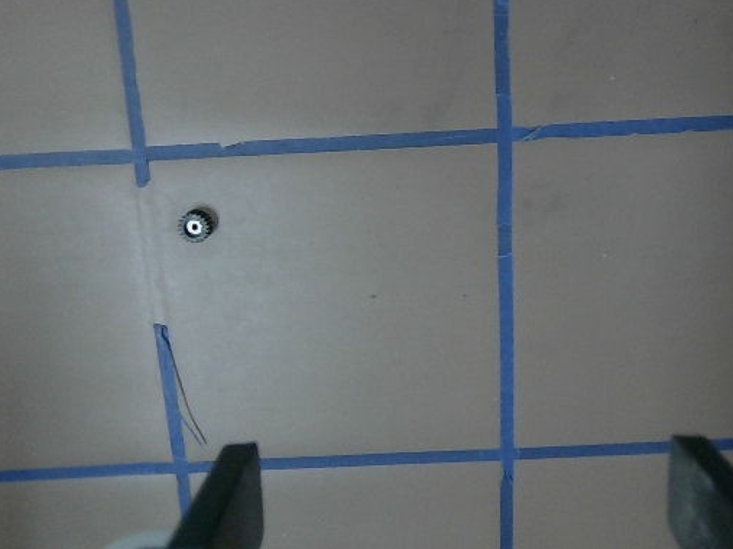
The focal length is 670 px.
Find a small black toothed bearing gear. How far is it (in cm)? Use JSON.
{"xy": [200, 223], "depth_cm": 45.8}
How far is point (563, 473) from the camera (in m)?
0.506
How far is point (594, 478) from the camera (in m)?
0.507
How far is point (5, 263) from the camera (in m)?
0.472
